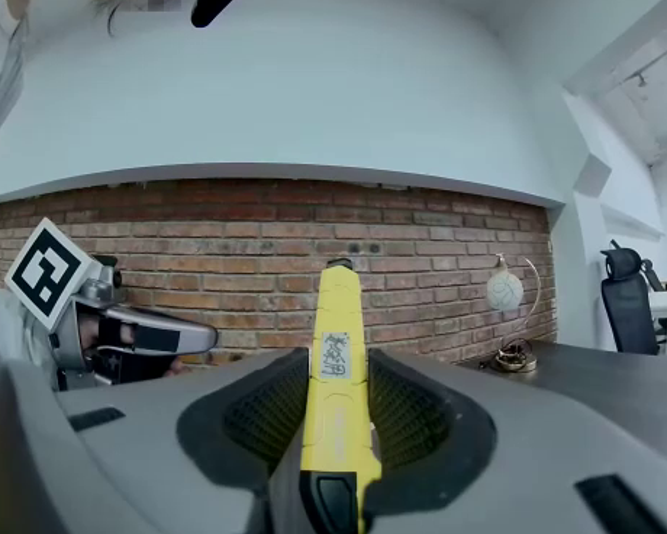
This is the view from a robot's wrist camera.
The knife at <338, 375> sits 11 cm from the camera.
The point at <151, 182> sits 64 cm from the camera.
The point at <183, 304> sits 64 cm from the camera.
The point at <445, 112> sits 69 cm from the camera.
The point at <244, 211> sits 68 cm from the camera.
The point at <350, 402> sits 10 cm from the camera.
